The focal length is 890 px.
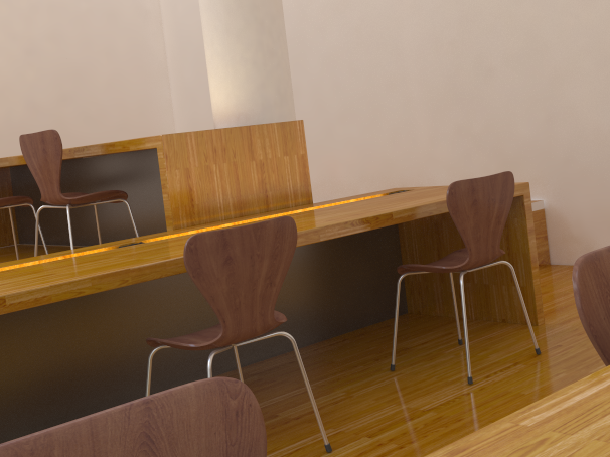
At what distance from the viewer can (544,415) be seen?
94cm

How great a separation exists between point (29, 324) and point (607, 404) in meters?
2.47

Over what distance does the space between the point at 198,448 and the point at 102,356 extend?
2.50 metres

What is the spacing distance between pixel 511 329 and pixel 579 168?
156 centimetres

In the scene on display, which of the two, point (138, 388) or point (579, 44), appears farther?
point (579, 44)

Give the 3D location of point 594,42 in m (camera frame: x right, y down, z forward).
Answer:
(1.56, -1.00, 4.81)

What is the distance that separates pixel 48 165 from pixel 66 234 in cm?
208

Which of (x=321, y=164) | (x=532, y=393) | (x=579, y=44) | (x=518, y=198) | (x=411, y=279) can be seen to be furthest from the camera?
(x=321, y=164)

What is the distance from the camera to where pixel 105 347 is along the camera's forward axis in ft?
10.7

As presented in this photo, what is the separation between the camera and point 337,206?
3684 mm

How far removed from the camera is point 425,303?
4.28m

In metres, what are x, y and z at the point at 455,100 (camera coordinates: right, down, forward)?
(0.94, -0.80, 5.55)

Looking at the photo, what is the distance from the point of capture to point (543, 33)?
16.5ft

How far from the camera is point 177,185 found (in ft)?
11.6

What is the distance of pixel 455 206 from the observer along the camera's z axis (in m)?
3.09

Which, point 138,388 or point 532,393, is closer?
point 532,393

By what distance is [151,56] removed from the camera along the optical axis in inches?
303

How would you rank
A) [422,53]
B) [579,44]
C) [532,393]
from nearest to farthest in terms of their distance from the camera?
[532,393]
[579,44]
[422,53]

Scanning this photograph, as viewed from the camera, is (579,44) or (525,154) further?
(525,154)

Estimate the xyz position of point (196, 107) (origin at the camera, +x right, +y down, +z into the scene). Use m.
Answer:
(-0.93, -1.04, 7.58)

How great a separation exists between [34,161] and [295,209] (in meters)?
1.17

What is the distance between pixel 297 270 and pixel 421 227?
69 centimetres

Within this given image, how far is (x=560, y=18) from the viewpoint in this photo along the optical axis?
4933mm
